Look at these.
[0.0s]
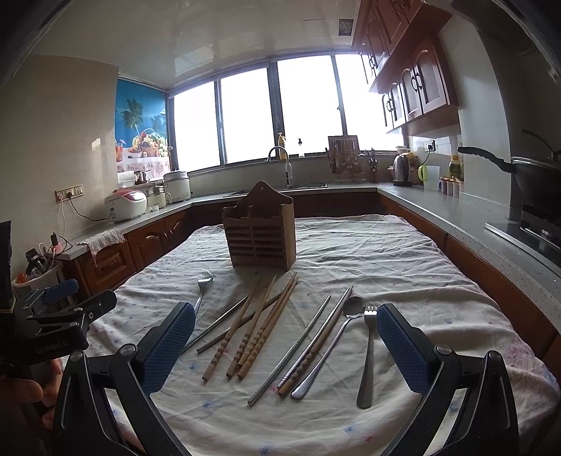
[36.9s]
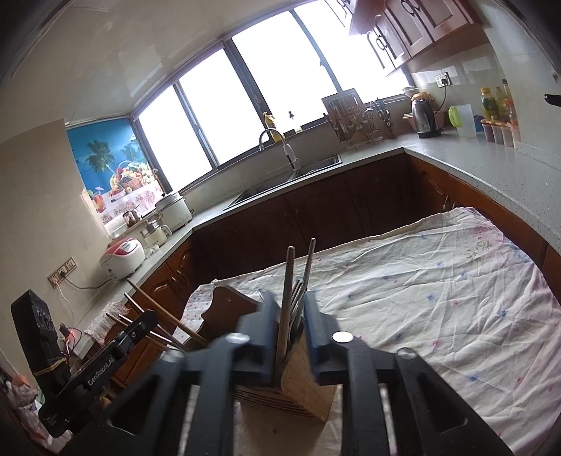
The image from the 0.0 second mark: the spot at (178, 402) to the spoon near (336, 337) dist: 0.197 meters
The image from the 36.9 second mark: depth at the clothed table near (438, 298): 0.245 meters
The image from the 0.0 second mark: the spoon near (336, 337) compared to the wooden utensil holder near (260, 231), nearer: the spoon
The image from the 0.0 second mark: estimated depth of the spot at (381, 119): 1.653 meters
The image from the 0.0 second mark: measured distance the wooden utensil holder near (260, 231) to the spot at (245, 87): 2.101 meters
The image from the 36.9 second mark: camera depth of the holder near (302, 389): 0.150 meters
